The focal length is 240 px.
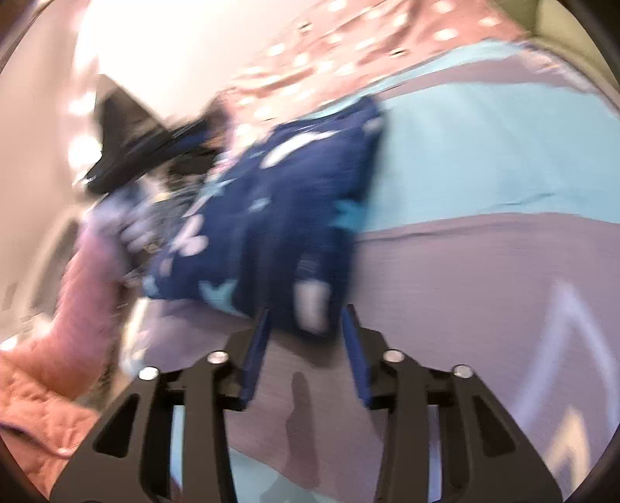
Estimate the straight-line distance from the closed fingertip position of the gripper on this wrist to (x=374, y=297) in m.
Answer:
0.044

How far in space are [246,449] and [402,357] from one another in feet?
0.447

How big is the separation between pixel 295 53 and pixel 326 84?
0.401 meters

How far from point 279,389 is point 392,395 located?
4.07 inches

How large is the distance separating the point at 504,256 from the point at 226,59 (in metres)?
1.623

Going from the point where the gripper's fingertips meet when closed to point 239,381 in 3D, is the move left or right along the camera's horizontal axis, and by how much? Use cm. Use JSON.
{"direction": "left", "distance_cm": 2.4}

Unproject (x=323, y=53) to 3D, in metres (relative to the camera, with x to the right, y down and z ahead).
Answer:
(0.074, -0.872, 0.778)

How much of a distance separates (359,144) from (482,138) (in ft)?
0.394

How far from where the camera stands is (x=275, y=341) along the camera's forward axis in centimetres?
16.9

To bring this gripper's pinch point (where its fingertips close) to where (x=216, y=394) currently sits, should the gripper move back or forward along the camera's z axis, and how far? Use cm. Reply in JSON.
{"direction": "back", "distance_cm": 6.8}

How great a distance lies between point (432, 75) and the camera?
291 millimetres

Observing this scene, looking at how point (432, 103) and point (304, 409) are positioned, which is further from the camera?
point (432, 103)

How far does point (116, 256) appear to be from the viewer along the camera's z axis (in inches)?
8.14

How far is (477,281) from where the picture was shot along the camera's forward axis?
107 millimetres

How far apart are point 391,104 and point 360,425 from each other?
0.366 m

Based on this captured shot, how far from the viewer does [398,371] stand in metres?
0.066

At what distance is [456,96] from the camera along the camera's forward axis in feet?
0.685

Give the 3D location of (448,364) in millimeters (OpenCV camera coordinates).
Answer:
(70, 56, 94)

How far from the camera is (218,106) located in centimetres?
122.9

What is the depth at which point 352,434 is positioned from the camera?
0.323ft

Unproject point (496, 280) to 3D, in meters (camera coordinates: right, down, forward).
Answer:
(0.104, 0.016, 0.099)

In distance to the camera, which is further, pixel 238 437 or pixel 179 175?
pixel 179 175

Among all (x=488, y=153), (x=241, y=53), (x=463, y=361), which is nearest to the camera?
(x=463, y=361)

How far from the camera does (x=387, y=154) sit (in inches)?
8.46

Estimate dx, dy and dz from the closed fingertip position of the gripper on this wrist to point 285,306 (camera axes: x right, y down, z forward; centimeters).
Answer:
(-1.5, -0.2, 1.6)

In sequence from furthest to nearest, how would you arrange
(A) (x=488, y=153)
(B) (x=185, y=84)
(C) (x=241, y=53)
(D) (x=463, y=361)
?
(B) (x=185, y=84), (C) (x=241, y=53), (A) (x=488, y=153), (D) (x=463, y=361)
